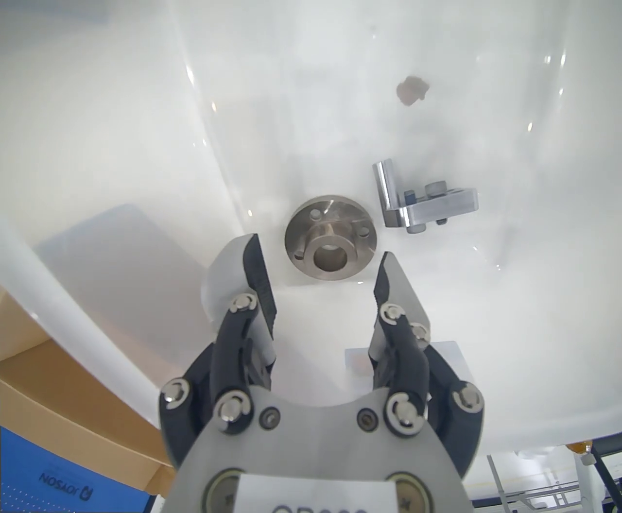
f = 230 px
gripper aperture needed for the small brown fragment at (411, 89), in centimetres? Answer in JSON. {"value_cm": 1.2}
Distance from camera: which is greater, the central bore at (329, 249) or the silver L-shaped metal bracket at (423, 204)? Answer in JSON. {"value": "central bore"}
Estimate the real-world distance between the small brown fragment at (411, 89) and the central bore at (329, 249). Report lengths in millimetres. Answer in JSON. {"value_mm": 85}
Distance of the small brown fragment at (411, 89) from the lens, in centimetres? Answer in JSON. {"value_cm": 9.9}
